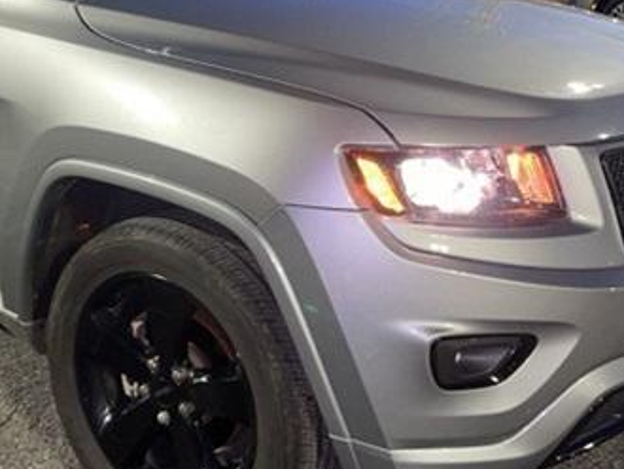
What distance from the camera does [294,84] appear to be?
2.19 metres

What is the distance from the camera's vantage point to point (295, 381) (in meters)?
2.21

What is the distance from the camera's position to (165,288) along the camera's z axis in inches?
94.7

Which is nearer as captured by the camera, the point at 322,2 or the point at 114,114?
the point at 114,114

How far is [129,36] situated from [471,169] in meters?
0.92

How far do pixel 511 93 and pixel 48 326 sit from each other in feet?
4.49

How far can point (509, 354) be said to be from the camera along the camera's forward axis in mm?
2109

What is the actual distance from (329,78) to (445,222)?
41cm

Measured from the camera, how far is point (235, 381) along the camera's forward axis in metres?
2.39

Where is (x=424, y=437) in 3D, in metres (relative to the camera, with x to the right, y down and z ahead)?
(0.23, 0.42, 2.13)

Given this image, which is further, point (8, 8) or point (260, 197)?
point (8, 8)

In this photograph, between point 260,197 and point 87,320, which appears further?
point 87,320

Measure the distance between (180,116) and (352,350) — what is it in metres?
0.66

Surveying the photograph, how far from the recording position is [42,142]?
100 inches

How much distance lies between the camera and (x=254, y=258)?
2.21 metres

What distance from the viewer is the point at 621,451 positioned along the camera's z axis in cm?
314

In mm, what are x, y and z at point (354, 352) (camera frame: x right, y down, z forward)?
(85, 242, 2094)

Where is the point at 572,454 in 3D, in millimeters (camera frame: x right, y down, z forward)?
(558, 475, 2258)

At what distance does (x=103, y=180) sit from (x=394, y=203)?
0.77 meters

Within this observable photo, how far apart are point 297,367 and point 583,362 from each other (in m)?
0.59

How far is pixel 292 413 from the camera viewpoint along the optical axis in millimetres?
2220
